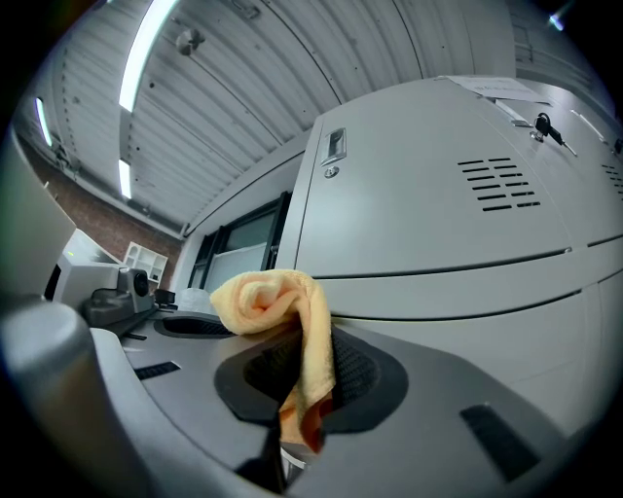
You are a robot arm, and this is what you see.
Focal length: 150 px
In this picture, how far from the camera is the locker door seen at x=439, y=224, in metres? Roughly is fine.
Answer: 0.1 meters
Distance, the surface at x=265, y=129 to the surface at x=336, y=322, in metres? Roughly is fine.
Answer: 1.8 meters
What's the camera depth reading for the cloth seen at x=268, y=297, in metres? Roughly is fine.
Answer: 0.1 meters
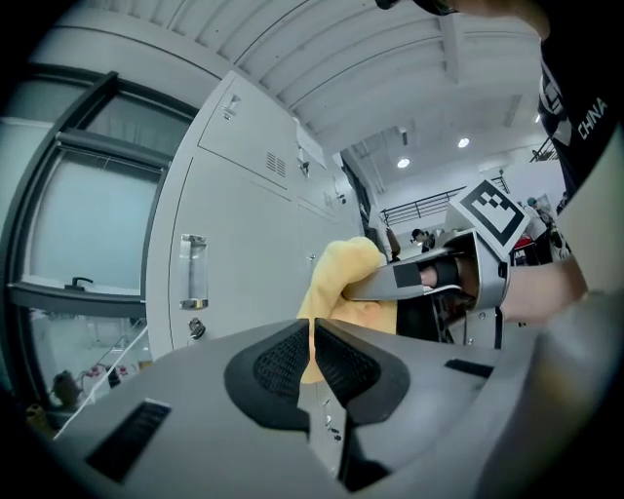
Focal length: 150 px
In this picture, how far from the camera is the surface at x=397, y=224, in metres? Roughly is fine.
Answer: 6.2 meters
Distance, the surface at x=187, y=157 to the surface at x=397, y=224, in metres? Roughly is fine.
Answer: 7.3 meters
What's the camera depth reading for the surface at x=321, y=330, in metres? Roughly is fine.
Answer: 0.1 meters
